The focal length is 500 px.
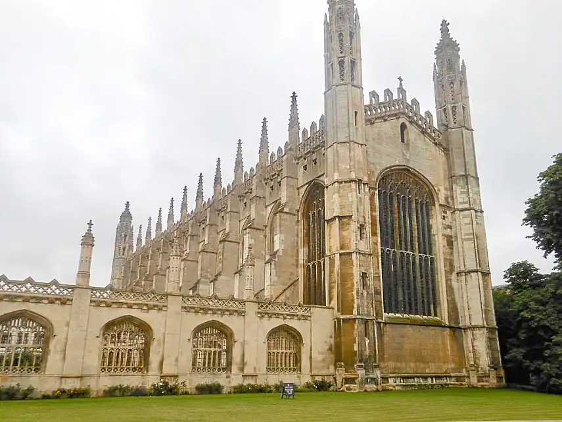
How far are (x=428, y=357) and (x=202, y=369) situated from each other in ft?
46.9

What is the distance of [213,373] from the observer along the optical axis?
23.2 metres

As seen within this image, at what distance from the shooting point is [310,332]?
26953mm

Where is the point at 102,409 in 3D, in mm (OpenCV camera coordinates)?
(-5462, 6044, 15141)

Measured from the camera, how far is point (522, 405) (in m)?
18.9

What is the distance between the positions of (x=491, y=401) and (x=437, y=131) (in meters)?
22.0

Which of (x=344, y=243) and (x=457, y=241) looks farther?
(x=457, y=241)

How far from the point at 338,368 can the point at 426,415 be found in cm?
1263

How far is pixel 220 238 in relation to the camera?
44.7 m

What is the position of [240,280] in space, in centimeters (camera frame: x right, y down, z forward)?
(-292, 500, 3553)

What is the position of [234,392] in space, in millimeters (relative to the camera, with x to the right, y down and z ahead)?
(-2177, 8554, 23453)

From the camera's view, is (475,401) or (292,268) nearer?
(475,401)

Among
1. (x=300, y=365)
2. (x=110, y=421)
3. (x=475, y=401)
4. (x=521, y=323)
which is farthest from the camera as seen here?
(x=521, y=323)

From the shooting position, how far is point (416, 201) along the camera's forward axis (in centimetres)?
3431

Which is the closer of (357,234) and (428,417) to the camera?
(428,417)

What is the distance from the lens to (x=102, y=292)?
21594 mm

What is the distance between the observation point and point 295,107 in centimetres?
3822

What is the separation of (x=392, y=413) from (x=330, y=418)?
2627mm

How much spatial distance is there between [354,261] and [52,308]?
15507 millimetres

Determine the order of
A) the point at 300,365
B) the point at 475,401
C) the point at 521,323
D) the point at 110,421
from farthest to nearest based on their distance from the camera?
the point at 521,323 → the point at 300,365 → the point at 475,401 → the point at 110,421

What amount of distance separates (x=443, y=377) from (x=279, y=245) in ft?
42.8

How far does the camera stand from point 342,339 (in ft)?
88.9

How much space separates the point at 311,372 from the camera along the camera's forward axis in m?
26.4
